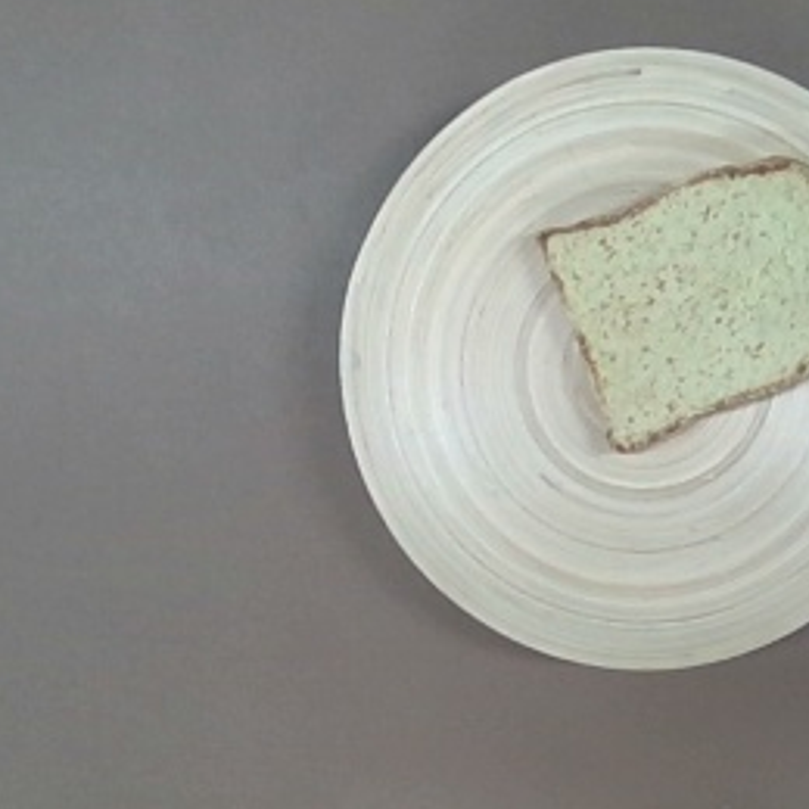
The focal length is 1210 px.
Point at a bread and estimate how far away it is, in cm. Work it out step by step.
Position in the image: (710, 297)
Edges: (676, 183), (755, 400)
Size in pixels = sqrt((755 - 676)^2 + (400 - 183)^2) = 231 px
True size ≈ 11.2 cm
Depth = focal length * true size / size in pixels = 1210 * 11.2 / 231 = 58.7 cm
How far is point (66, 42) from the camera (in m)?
0.61
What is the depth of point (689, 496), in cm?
62.8
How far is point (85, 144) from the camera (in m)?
0.62
